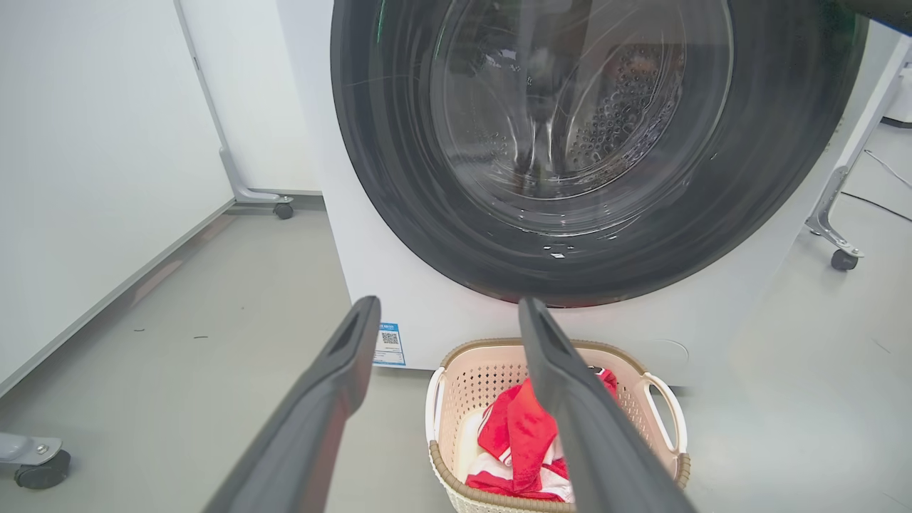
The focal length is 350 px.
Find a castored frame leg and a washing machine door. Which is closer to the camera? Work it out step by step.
Castored frame leg: pixel (845, 258), depth: about 85.5 cm
Washing machine door: pixel (400, 178), depth: about 40.0 cm
Compare the depths: 40.0 < 85.5
Answer: washing machine door
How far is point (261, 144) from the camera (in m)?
1.070
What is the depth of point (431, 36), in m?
0.341
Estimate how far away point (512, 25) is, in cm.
34.7
